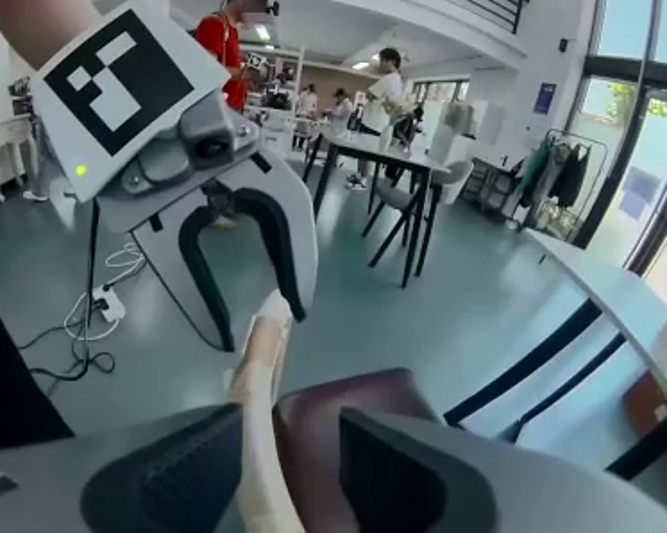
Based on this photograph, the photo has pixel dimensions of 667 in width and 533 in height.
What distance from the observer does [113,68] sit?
0.075m

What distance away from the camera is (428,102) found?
492.3cm

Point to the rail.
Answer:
[261,431]

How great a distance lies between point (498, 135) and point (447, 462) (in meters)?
4.945

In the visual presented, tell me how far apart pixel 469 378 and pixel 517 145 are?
376.7 centimetres

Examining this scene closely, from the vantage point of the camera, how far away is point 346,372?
106.8 centimetres

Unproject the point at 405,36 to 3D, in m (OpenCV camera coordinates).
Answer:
(1.263, -3.702, 3.650)

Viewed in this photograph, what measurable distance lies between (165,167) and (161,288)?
48.89 inches

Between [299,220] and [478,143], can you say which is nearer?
[299,220]

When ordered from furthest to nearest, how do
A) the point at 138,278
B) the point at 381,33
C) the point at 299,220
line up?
the point at 381,33, the point at 138,278, the point at 299,220

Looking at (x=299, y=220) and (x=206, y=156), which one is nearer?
(x=206, y=156)

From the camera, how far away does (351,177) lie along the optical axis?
11.501 feet

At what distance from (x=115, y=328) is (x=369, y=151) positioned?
136.1cm

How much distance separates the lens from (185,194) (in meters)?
0.128

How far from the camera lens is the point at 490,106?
3724mm

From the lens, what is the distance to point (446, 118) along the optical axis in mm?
4546

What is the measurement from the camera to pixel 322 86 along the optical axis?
4692 mm

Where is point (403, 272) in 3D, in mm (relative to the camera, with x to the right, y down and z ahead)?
(485, 42, 1870)
